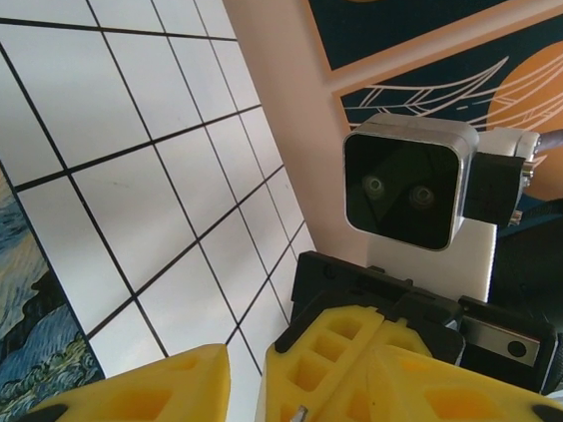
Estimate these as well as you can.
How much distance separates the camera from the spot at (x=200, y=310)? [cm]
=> about 36.0 cm
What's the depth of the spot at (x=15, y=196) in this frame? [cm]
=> about 15.7 cm
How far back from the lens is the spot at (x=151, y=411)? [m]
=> about 0.073 m
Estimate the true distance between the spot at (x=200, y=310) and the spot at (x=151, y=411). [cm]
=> about 29.7 cm
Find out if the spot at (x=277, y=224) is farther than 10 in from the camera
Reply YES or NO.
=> YES
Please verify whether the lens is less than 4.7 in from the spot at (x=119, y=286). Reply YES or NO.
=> NO
